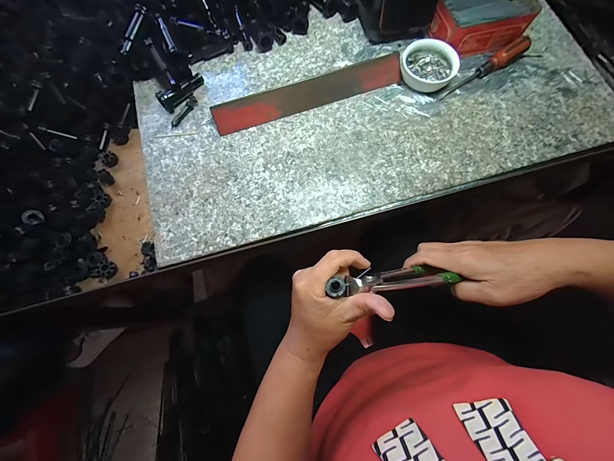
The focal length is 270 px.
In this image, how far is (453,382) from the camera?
25.7 cm

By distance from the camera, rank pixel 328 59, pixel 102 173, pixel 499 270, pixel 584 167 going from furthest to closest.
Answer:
pixel 584 167 > pixel 328 59 > pixel 102 173 > pixel 499 270

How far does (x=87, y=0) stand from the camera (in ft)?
1.146

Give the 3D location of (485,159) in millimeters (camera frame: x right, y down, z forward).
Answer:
(230, -91, 345)

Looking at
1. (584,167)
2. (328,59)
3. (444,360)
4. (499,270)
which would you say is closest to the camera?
(499,270)

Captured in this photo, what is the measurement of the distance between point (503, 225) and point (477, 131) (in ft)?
1.969

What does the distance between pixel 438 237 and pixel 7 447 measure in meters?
1.488

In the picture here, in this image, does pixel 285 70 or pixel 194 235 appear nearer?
pixel 194 235

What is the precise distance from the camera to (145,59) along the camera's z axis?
0.360 meters

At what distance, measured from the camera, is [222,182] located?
335 millimetres

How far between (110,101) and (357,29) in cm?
37.2

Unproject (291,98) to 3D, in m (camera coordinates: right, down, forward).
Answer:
(-0.020, -0.175, 0.357)

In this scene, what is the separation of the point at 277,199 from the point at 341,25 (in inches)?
12.02

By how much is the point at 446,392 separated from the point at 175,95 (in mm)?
460

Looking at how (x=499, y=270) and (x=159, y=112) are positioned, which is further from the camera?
(x=159, y=112)

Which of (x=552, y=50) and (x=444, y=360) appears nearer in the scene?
(x=444, y=360)

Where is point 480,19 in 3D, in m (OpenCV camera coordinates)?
(0.239, -0.291, 0.371)

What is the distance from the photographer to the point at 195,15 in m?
0.374

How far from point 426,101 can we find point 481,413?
359 millimetres

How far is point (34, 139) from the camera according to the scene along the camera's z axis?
33.0 cm

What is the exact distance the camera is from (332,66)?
1.279 ft

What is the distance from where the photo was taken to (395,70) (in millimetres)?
372

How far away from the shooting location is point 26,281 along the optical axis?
0.305m
